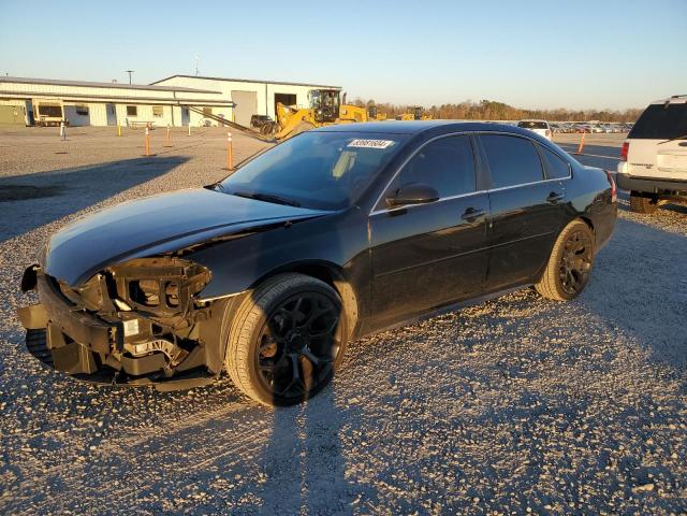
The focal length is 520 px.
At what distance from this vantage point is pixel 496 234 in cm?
402

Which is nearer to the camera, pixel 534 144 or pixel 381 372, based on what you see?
pixel 381 372

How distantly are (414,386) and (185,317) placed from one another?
4.88ft

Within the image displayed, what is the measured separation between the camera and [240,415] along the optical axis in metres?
2.95

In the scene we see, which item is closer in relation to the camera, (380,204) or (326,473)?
(326,473)

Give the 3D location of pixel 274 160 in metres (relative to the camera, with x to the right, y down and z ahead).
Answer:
(-0.57, -0.80, 4.30)

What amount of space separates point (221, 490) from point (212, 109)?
225 feet

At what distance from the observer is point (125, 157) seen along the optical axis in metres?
19.8

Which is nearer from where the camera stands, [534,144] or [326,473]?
[326,473]

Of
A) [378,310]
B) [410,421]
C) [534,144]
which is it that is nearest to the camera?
[410,421]

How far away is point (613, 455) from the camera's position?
2.63 m

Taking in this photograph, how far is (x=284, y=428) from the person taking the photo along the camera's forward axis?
2.83m

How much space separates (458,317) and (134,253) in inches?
109

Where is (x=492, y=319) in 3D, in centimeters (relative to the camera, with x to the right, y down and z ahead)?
(126, 52, 444)

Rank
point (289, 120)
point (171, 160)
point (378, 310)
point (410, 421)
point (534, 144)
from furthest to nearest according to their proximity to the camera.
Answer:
point (289, 120) > point (171, 160) > point (534, 144) > point (378, 310) > point (410, 421)

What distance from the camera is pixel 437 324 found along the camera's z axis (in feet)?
14.1

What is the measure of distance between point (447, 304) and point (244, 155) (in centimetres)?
2024

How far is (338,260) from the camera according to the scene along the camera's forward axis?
124 inches

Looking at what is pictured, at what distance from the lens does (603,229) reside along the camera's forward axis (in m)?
5.19

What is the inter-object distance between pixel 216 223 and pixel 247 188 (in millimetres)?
960

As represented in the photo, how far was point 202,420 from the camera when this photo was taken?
2.89 metres

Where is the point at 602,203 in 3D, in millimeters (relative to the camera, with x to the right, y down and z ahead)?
(2527, -528, 5086)

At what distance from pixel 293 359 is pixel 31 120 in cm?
6109
